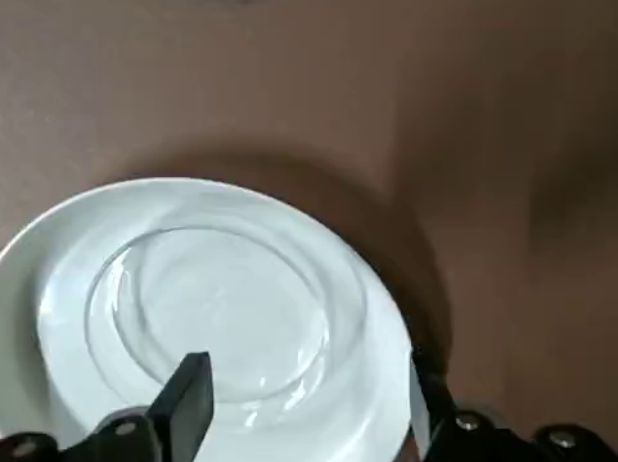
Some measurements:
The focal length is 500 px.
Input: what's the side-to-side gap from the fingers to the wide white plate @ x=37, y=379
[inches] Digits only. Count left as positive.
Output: +5.1
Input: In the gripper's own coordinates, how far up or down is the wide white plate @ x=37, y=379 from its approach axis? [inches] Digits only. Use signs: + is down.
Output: +1.5
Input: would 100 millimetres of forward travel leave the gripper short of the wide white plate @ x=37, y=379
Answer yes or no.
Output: No
